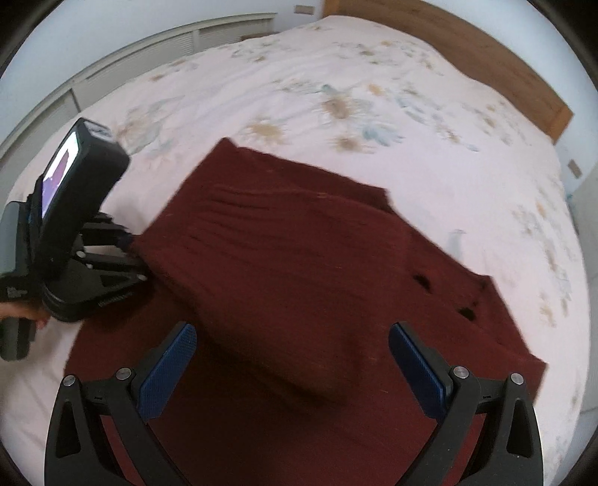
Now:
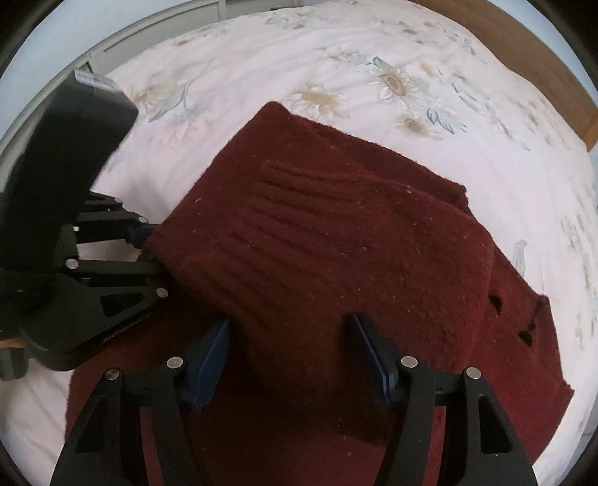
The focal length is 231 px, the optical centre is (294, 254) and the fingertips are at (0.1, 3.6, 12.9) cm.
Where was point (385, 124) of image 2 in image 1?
[320, 146]
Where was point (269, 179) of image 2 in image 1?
[215, 197]
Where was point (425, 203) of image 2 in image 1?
[336, 204]
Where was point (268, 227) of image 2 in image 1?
[215, 231]
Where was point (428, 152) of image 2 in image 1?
[357, 165]
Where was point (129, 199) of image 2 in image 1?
[117, 215]
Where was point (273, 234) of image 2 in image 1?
[217, 235]
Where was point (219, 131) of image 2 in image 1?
[185, 162]
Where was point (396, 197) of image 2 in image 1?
[312, 202]
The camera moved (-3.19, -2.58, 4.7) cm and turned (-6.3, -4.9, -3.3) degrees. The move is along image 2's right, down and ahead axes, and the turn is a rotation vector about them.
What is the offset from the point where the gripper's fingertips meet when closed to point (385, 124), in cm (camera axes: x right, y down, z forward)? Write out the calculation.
Match in image 1: (320, 146)
Lens distortion: too large to triangulate
Depth by eye: about 19.9 cm
Right of the camera: about 9.5 cm
Down from the camera: about -13.6 cm
From the fingertips = (right, down, depth) - fingertips = (9.5, -13.6, 19.9) - (0.1, 3.6, 12.9) = (9.4, -17.2, 7.0) cm
Between the fingers? no
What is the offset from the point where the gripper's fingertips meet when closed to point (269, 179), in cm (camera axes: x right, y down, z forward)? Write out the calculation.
Match in image 1: (215, 197)
Lens distortion: too large to triangulate
Depth by eye: about 12.7 cm
Right of the camera: about -1.5 cm
Down from the camera: about -4.3 cm
From the fingertips = (right, down, depth) - fingertips = (-1.5, -4.3, 12.7) - (0.1, 3.6, 12.9) = (-1.6, -7.9, -0.2) cm
Between the fingers? no
